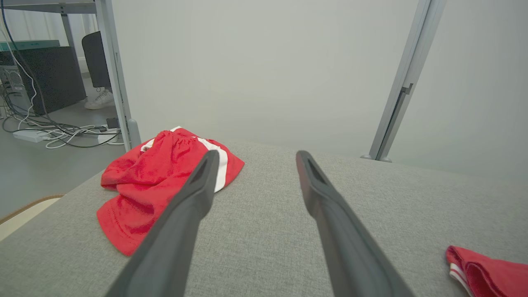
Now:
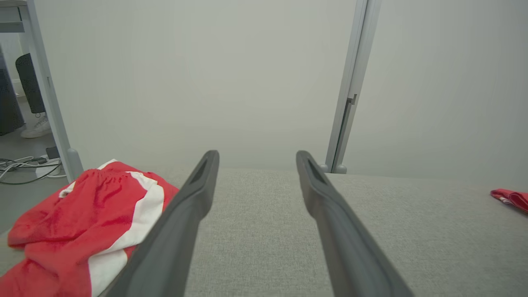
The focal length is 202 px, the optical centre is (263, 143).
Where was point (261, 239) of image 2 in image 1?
hidden
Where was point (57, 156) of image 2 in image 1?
[117, 125]
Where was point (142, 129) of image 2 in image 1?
[194, 105]
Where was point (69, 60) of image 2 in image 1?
[136, 37]
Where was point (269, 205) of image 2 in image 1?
hidden
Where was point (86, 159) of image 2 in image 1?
[143, 129]
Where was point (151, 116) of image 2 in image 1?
[203, 93]
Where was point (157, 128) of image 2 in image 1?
[208, 105]
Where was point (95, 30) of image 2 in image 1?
[161, 10]
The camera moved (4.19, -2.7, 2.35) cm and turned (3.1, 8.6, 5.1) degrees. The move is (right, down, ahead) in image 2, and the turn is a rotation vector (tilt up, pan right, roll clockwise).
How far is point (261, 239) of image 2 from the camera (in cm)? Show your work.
Match in image 1: hidden, so can't triangulate
Depth by eye ≈ 26.1 cm
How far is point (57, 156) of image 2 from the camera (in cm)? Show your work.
Match in image 1: (117, 125)
Lens distortion: too large to triangulate
Depth by eye ≈ 112.6 cm
